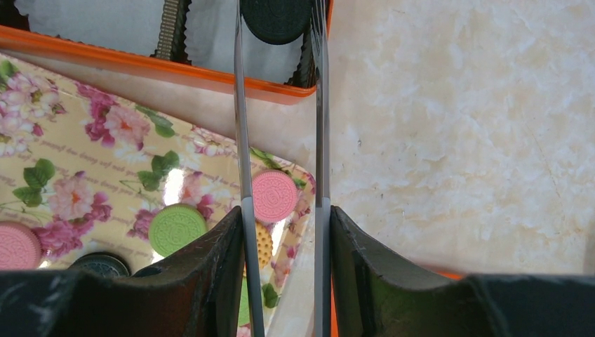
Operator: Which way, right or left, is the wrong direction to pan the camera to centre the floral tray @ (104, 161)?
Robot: right
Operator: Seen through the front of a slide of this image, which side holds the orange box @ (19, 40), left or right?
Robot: left
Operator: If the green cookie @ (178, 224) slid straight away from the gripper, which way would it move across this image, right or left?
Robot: left
